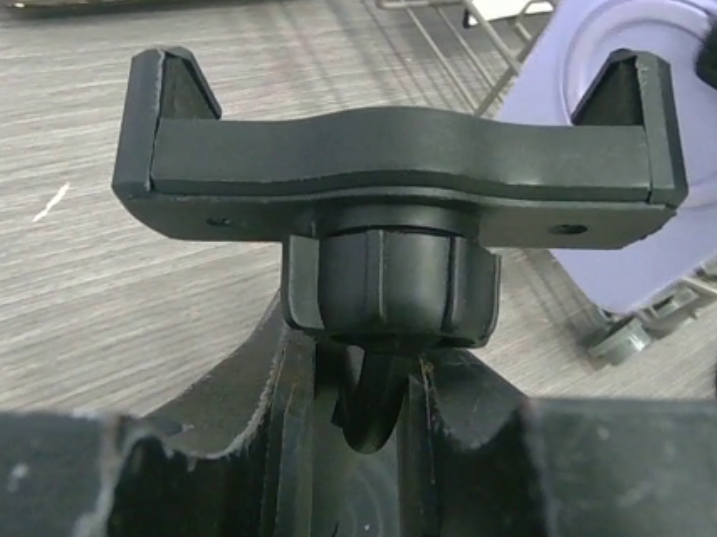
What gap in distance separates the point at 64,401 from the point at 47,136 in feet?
0.434

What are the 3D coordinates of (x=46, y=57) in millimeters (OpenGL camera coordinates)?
(-163, 110, -338)

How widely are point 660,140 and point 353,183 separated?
4.1cm

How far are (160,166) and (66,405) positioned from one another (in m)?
0.209

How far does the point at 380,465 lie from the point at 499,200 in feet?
0.655

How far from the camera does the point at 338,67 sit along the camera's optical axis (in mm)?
418

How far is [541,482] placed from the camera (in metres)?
0.033

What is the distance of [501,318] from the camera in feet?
1.201

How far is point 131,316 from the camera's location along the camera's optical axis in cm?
28.9

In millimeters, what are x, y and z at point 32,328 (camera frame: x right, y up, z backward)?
(-133, -24, -272)

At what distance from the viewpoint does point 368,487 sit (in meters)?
0.258

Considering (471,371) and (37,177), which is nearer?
(471,371)

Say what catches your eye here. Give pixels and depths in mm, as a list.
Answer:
- phone stand (403, 165): 80 mm

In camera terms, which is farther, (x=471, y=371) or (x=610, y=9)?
(x=610, y=9)

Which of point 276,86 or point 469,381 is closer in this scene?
point 469,381

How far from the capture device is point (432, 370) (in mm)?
97

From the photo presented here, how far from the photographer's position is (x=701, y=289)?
29.7 centimetres

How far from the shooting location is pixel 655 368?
39.1cm
